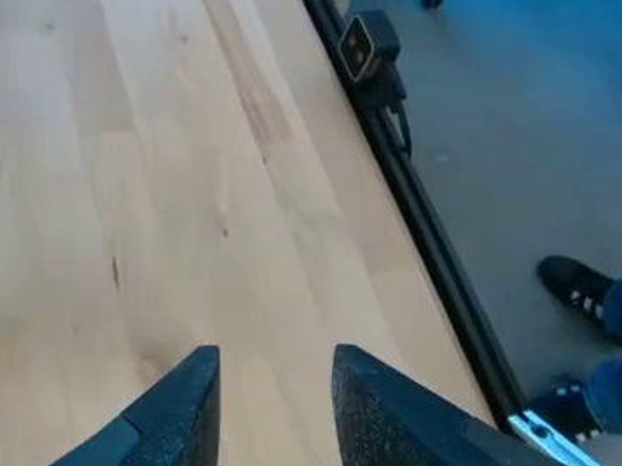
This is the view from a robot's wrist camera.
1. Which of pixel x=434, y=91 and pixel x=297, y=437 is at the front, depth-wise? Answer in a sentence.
From the camera's viewpoint, the closer of pixel x=434, y=91 and pixel x=297, y=437 is pixel x=297, y=437.
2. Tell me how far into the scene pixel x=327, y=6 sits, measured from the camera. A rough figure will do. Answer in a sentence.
The scene depth at pixel x=327, y=6 is 0.57 meters.
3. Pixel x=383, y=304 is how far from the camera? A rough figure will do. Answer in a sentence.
In this image, the depth of pixel x=383, y=304 is roughly 0.44 meters.
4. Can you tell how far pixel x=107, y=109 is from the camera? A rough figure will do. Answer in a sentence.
The z-distance from the camera to pixel x=107, y=109 is 0.46 meters.
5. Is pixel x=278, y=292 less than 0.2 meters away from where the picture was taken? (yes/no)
No.
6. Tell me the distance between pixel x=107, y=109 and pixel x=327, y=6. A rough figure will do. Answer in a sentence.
In the real scene, pixel x=107, y=109 and pixel x=327, y=6 are separated by 0.24 meters, point to point.
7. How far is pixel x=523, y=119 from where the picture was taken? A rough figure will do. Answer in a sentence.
The z-distance from the camera to pixel x=523, y=119 is 1.77 meters.
